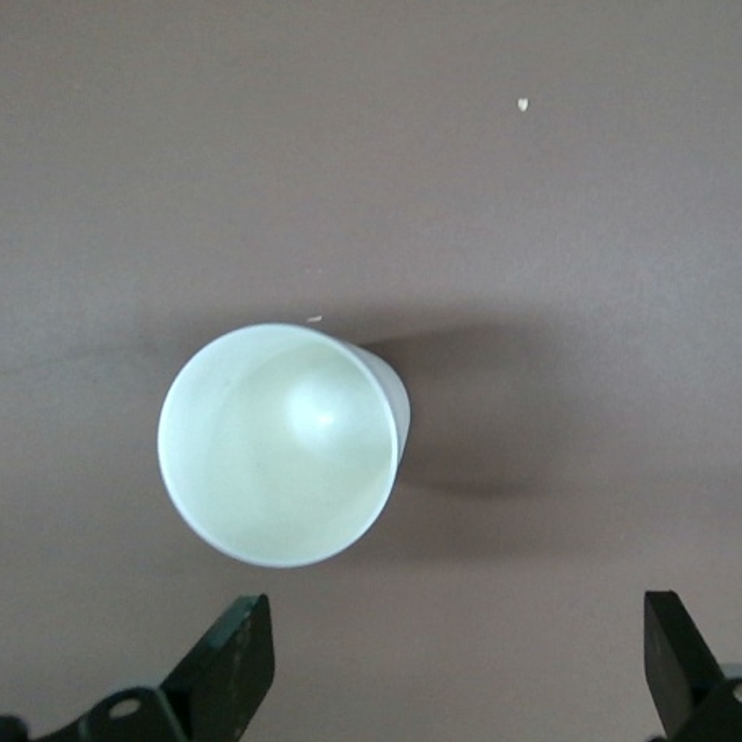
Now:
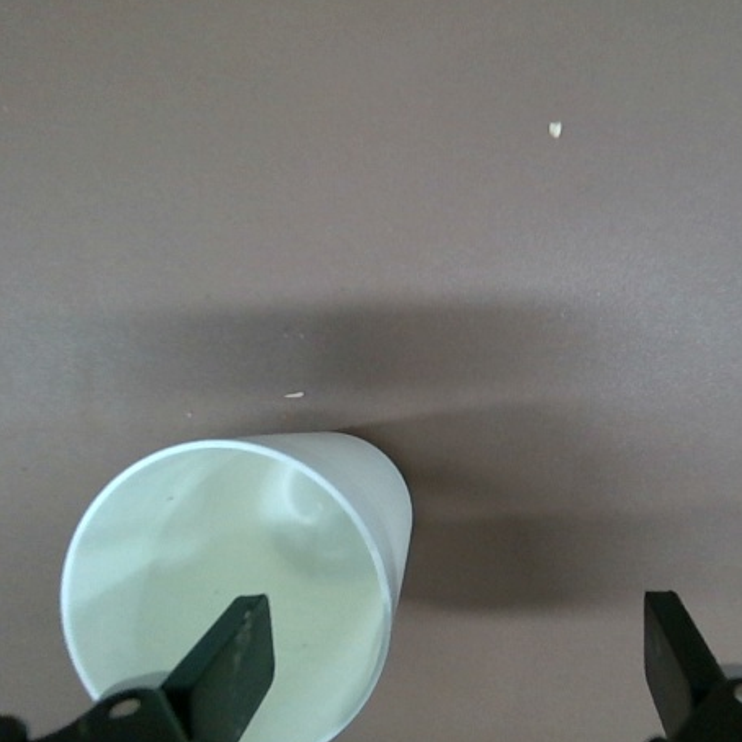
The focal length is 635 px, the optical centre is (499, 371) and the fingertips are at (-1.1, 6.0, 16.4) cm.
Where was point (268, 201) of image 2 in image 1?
[292, 163]
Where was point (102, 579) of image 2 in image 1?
[184, 447]
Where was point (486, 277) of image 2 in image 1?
[469, 223]
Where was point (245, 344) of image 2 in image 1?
[275, 276]
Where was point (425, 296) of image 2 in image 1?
[420, 239]
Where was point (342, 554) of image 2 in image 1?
[353, 445]
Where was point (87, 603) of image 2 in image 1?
[176, 460]
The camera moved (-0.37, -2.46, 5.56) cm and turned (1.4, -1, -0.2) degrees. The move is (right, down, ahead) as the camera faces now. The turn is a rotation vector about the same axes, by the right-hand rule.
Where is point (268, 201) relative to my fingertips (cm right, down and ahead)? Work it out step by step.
Match in image 1: (292, 163)
Lens distortion: small
With the camera's turn undone = (292, 163) rotated by (-1.4, 1, 0.2) degrees = (306, 180)
Shift in x = 306 - 268 = 38 px
Pixels from centre = 306 - 499 = -193 px
Depth = (focal length * move right - pixels from centre * move ahead) / shift = (635 * (-0.37) - (-193) * 5.56) / 38 = (-234.95 - (-1073.08)) / 38 = 838.13 / 38 = 22.1 cm
Right of the camera = (x - centre x) * depth / focal length = (268 - 499) * 22.1 / 635 = -8.0 cm
Down from the camera = (y - centre y) * depth / focal length = (201 - 371) * 22.1 / 635 = -5.9 cm
Offset = (right, down, depth) - fingertips = (-8.0, -5.9, 22.1) - (-1.1, 6.0, 16.4) = (-6.9, -11.9, 5.7) cm
If I closed now, would that point be between the fingertips? no
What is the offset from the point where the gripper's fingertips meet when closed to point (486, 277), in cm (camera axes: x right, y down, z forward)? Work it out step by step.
Match in image 1: (469, 223)
Lens distortion: small
With the camera's turn undone = (469, 223) rotated by (-1.4, 1, 0.2) degrees = (481, 239)
Shift in y = 239 - 277 = -38 px
Pixels from centre = 239 - 371 = -132 px
Depth = (focal length * move down - pixels from centre * move ahead) / shift = (635 * (-2.46) - (-132) * 5.56) / (-38) = (-1562.1 - (-733.92)) / (-38) = -828.18 / (-38) = 21.8 cm
Right of the camera = (x - centre x) * depth / focal length = (486 - 499) * 21.8 / 635 = -0.4 cm
Down from the camera = (y - centre y) * depth / focal length = (277 - 371) * 21.8 / 635 = -3.2 cm
Offset = (right, down, depth) - fingertips = (-0.4, -3.2, 21.8) - (-1.1, 6.0, 16.4) = (0.7, -9.2, 5.4) cm
If I closed now, would that point be between the fingertips? no
